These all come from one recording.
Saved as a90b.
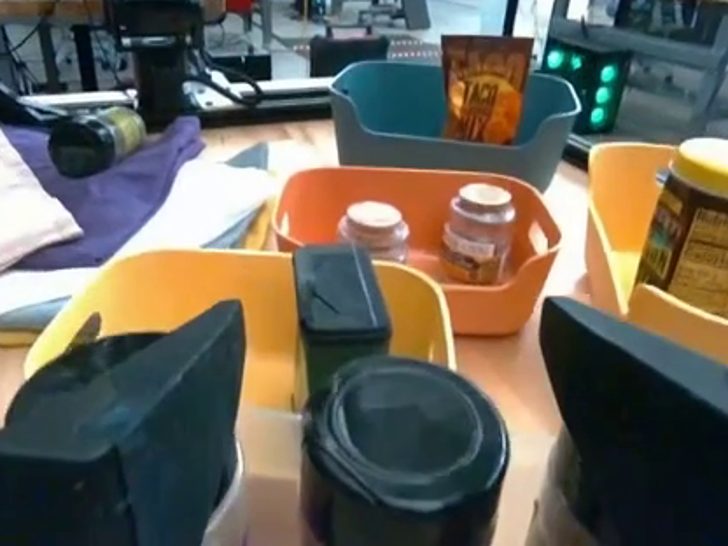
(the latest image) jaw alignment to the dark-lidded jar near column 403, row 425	0cm right; 1cm down.
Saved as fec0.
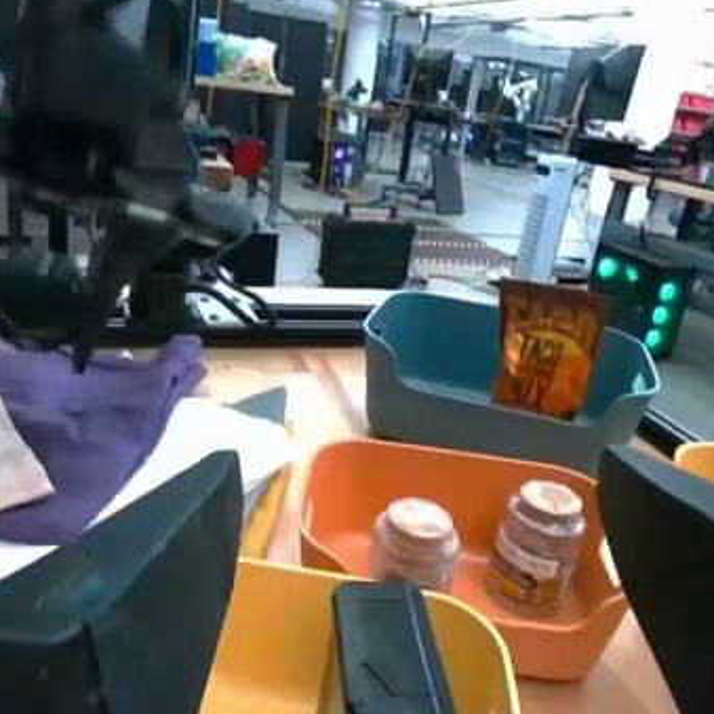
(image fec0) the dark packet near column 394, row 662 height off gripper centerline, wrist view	9cm down.
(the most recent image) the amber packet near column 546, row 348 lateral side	Right.
